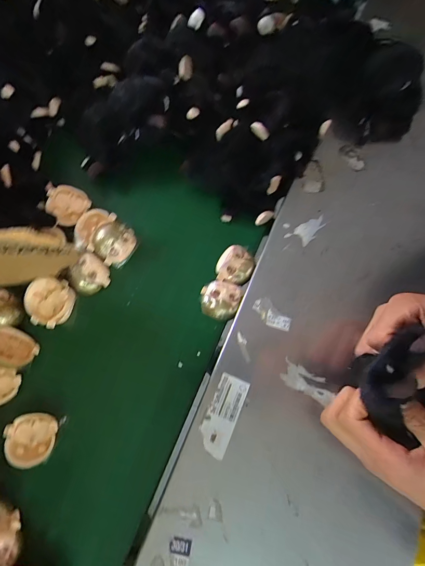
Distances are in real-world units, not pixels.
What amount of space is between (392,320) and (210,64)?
0.359 metres

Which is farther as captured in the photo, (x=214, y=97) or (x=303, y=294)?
(x=214, y=97)

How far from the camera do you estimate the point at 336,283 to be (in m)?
0.373

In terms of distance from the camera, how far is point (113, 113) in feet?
1.256

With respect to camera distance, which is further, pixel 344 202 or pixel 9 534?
pixel 344 202

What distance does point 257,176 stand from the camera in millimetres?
391

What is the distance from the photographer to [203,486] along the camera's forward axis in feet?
1.009

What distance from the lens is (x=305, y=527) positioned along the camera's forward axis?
29.6cm

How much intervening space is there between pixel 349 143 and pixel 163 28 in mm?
315

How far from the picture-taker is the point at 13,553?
29.3cm

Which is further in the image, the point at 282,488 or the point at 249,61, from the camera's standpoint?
the point at 249,61

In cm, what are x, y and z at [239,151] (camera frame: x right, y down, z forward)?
(3.4, -16.4, 39.4)

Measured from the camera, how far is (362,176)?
0.411m

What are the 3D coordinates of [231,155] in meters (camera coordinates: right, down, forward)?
(0.024, -0.162, 0.396)

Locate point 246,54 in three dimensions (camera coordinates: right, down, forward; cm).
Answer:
(4.0, -27.0, 37.1)

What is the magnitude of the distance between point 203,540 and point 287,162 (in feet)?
1.362

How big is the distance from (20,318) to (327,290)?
35.8 cm

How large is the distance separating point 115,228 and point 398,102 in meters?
0.390

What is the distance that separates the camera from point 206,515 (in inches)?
11.80

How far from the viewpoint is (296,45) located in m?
0.378

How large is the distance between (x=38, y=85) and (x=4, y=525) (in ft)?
1.654
